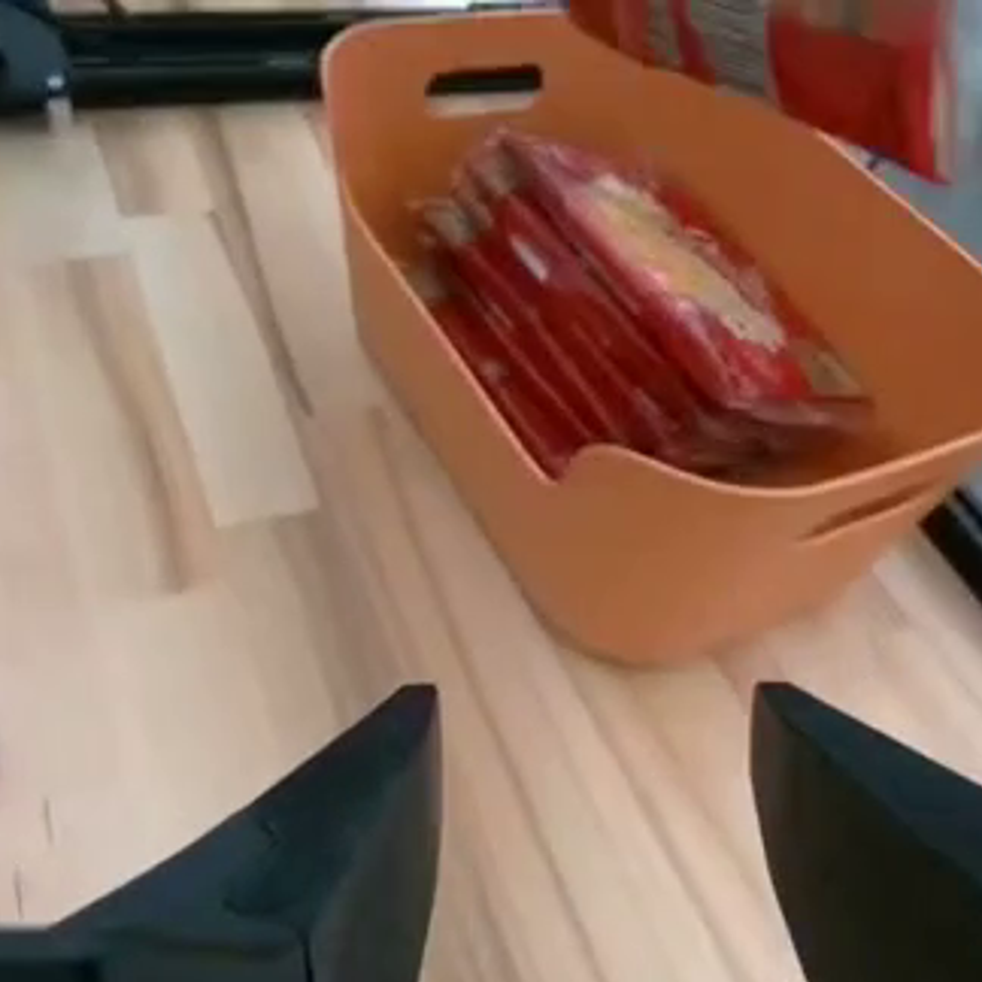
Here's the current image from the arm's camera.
Quick one: lateral offset from the jaws to the basket at pixel (x=719, y=531)? Answer in a sentence. (Use 'absent' if it's out of view.)
That's 1.9 inches to the right.

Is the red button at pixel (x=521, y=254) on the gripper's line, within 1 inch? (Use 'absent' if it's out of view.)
absent

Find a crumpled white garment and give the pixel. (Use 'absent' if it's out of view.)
absent

